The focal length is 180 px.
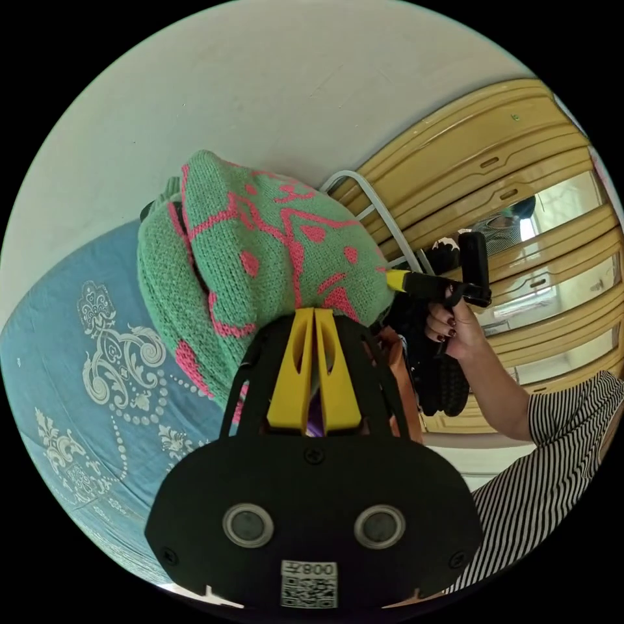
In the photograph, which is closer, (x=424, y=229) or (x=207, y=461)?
(x=207, y=461)

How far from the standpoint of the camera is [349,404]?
68 mm

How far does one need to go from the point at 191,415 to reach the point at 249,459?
0.373 m

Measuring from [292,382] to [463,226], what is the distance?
0.724 metres

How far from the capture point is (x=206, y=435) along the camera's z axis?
0.974ft

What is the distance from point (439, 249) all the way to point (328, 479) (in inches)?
29.30

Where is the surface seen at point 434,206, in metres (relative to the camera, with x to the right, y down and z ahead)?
(0.421, -0.383, 0.481)

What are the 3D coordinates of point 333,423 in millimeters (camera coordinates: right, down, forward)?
(7, 40, 62)

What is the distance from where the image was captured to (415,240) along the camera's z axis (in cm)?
58.5

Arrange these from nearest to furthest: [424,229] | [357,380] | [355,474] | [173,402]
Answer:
[355,474], [357,380], [173,402], [424,229]

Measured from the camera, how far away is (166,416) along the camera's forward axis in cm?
25.8

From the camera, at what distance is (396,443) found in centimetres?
4.8

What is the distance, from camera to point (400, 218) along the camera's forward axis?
58.0 centimetres

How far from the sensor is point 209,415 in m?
0.314

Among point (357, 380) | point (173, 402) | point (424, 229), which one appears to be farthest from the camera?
point (424, 229)

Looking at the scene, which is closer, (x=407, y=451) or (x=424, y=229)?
(x=407, y=451)

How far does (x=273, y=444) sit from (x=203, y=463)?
26mm

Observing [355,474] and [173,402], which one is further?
[173,402]

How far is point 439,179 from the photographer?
42.6cm

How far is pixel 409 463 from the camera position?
1.66 inches

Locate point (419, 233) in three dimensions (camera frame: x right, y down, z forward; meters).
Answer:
(0.391, -0.306, 0.566)

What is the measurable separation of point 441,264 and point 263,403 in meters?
0.737
